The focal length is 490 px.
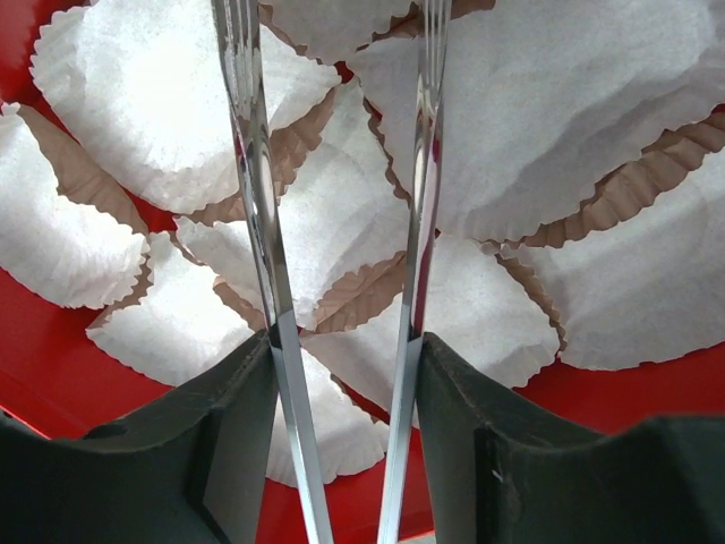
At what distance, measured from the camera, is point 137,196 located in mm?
177

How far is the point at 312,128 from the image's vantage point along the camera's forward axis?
14.3 cm

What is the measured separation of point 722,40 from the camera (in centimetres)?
11.9

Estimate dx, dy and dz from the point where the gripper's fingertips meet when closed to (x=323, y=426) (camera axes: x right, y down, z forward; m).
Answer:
(-0.013, 0.055, 0.086)

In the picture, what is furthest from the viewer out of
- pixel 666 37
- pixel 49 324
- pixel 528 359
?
pixel 49 324

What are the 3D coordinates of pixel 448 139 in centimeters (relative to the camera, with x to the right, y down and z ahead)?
(2.6, -4.1, 15.3)

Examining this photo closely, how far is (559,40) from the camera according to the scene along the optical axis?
0.132 m

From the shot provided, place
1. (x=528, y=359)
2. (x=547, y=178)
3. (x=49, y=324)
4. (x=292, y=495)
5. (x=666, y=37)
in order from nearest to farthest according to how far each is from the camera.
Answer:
(x=666, y=37)
(x=547, y=178)
(x=528, y=359)
(x=49, y=324)
(x=292, y=495)

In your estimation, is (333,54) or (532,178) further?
(532,178)

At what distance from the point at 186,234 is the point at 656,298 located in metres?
0.165

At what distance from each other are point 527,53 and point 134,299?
6.30 inches

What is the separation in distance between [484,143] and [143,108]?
0.114 meters

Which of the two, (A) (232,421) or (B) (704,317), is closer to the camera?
(A) (232,421)

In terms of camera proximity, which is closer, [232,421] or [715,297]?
[232,421]

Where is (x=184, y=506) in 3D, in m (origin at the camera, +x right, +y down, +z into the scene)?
(-0.024, 0.031, 0.064)

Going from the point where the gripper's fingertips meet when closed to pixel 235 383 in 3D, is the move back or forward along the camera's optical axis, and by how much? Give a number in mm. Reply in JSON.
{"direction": "back", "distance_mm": 52}

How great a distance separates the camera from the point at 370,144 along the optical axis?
149mm

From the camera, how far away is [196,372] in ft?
0.755

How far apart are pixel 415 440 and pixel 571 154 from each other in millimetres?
129

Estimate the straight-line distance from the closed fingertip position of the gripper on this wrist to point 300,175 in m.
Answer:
0.057

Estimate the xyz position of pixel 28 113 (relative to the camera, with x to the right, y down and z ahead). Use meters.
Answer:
(-0.107, -0.051, 0.154)

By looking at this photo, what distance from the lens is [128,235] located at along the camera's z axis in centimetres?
17.4

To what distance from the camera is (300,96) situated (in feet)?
0.475

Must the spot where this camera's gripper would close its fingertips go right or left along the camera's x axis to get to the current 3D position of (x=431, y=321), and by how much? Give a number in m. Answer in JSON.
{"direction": "right", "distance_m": 0.032}

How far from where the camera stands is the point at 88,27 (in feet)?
0.490

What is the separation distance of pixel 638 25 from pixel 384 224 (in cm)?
8.6
